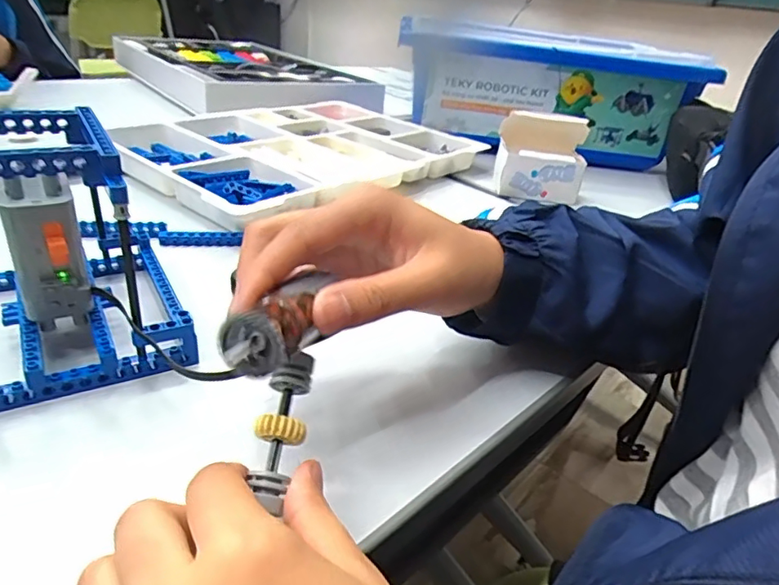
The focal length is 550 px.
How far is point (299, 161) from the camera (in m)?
0.604
